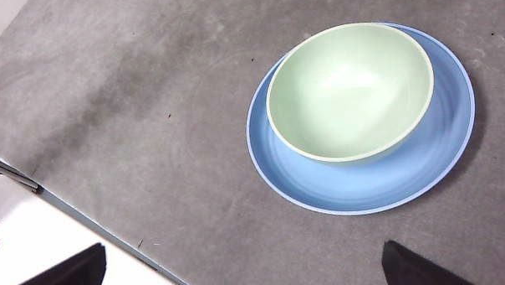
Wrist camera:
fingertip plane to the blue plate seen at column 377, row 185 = 19.7 cm
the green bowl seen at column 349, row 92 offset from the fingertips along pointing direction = 28.0 cm
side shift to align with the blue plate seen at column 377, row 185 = 11.6 cm to the right
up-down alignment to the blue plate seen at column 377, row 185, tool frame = 6.6 cm down
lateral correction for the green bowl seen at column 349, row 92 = right
